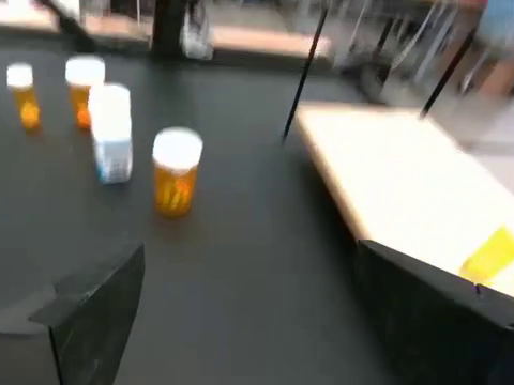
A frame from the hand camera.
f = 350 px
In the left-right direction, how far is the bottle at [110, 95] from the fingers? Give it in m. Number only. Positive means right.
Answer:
-0.115
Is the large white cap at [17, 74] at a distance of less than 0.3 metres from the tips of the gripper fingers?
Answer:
no
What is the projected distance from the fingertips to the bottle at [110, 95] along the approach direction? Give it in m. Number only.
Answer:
0.258
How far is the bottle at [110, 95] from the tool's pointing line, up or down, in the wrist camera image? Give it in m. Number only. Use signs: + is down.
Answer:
-0.027
